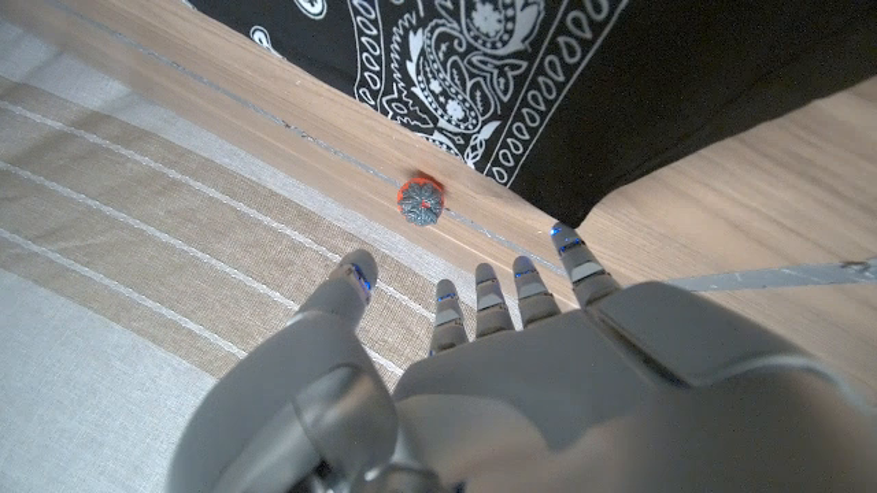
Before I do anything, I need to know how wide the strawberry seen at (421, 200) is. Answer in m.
In reality, the strawberry seen at (421, 200) is 0.041 meters wide.

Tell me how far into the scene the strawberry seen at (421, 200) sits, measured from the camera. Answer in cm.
The strawberry seen at (421, 200) has a depth from the camera of 26.6 centimeters.

